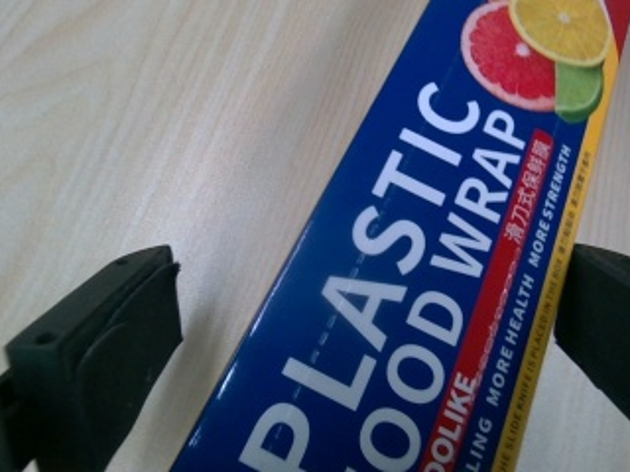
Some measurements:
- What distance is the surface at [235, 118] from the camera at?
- about 5.8 in
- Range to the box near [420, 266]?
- about 3.2 in
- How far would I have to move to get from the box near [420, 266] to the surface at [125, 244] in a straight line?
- about 3.5 in
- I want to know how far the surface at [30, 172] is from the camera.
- about 5.1 in
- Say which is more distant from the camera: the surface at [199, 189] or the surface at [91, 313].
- the surface at [199, 189]
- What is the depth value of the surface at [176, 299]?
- about 3.6 in
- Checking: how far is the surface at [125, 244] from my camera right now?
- about 5.0 in
